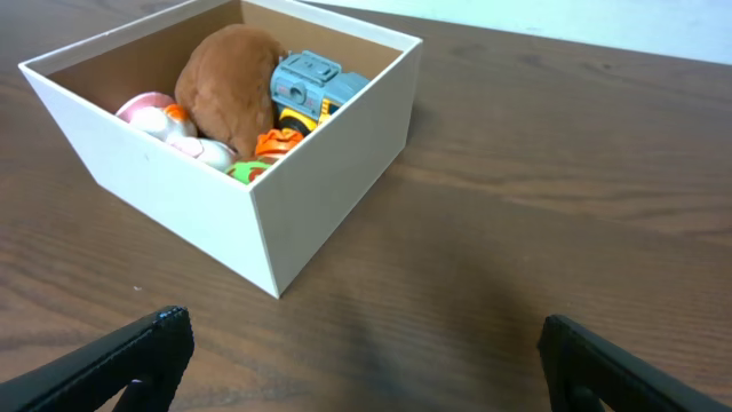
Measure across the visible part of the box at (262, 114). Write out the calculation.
Actual size ~ 21.2 cm
Edge pixels: (123, 25), (371, 184)
Apparent size = sqrt((371 - 123)**2 + (184 - 25)**2) = 295 px
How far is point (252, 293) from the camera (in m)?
0.24
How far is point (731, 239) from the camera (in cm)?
29.3
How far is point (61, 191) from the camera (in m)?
0.29
